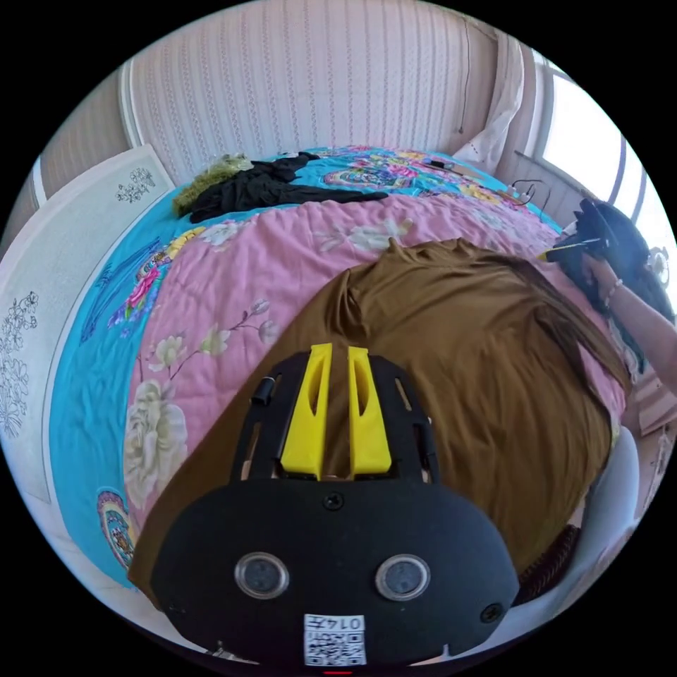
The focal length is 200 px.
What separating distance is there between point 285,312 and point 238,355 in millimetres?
90

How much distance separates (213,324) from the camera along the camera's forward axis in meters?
0.28

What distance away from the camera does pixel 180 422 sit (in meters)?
0.21

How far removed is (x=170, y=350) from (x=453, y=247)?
59.1cm

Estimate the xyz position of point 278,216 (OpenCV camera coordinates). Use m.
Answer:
(-0.168, -0.339, 0.440)

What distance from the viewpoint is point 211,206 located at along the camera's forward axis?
51.6cm

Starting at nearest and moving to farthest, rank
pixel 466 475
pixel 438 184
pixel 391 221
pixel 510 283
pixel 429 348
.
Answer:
pixel 466 475, pixel 429 348, pixel 510 283, pixel 391 221, pixel 438 184

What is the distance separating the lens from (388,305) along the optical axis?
0.28 metres

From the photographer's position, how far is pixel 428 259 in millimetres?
342

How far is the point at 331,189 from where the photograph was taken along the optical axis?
52.8 centimetres

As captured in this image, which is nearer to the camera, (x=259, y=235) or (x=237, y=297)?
(x=237, y=297)

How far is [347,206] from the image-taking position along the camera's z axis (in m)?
0.47

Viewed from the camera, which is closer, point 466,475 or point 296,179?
point 466,475

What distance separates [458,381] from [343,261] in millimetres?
268

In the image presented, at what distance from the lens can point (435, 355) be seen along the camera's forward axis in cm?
25.0

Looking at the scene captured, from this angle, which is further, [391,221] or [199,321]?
[391,221]

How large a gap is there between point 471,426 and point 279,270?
0.37 m

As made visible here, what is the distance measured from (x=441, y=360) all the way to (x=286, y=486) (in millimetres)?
247

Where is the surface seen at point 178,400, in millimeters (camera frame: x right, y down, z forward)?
(-242, 81, 226)

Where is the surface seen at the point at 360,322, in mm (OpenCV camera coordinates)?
(24, -31, 269)

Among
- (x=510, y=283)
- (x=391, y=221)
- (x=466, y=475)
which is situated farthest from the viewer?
(x=391, y=221)

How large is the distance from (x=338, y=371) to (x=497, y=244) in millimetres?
540

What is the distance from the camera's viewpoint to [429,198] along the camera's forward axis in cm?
54.1
